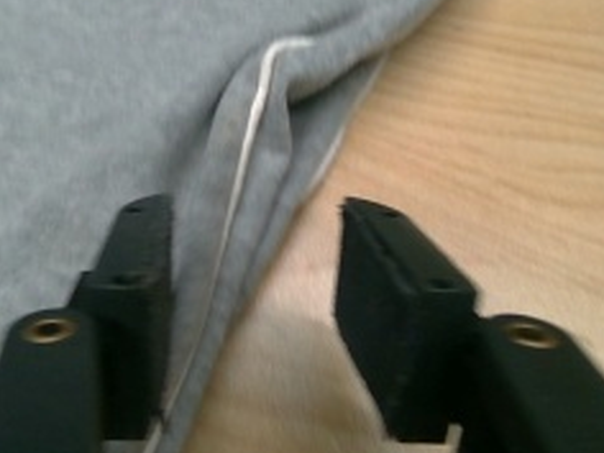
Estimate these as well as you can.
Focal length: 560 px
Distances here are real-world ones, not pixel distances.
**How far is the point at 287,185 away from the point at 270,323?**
about 32 mm

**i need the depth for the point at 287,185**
about 116 mm

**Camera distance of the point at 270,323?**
about 126 mm

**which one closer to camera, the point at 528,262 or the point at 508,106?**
the point at 528,262

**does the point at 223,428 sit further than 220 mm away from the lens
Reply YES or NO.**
NO

